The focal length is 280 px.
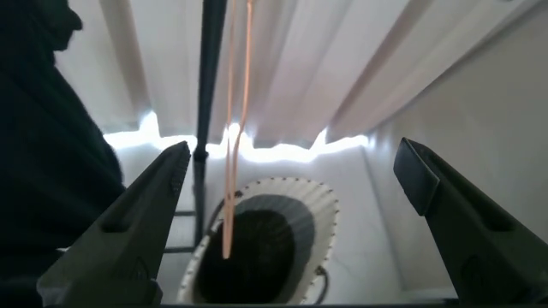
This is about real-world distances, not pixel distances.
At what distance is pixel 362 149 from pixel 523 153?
75.5 cm

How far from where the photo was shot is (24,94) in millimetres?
415

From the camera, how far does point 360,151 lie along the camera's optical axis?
5.150 ft

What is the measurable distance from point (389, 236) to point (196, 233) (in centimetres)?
96.2

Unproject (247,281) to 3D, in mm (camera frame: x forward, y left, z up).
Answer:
(1102, 100, -514)

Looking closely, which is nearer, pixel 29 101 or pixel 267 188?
pixel 29 101

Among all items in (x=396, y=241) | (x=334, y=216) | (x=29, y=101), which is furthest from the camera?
(x=396, y=241)

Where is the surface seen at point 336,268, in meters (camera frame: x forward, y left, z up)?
(1.281, -0.298, -0.538)

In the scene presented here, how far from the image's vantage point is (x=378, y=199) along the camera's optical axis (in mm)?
1497

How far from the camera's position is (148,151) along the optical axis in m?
1.255

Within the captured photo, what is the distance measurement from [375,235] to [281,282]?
0.616m

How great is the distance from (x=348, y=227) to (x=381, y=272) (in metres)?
0.263

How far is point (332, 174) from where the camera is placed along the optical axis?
4.849 feet

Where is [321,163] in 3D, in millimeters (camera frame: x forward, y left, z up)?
(1485, -264, -60)

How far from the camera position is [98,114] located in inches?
43.00

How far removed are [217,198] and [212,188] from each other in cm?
4.9

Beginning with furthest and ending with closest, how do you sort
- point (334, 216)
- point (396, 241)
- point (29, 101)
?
point (396, 241), point (334, 216), point (29, 101)

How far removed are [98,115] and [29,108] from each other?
756 mm

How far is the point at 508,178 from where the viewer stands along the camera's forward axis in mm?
937

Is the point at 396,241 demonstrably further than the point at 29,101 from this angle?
Yes

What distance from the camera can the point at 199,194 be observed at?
48.41 inches

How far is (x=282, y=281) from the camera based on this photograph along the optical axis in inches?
41.37
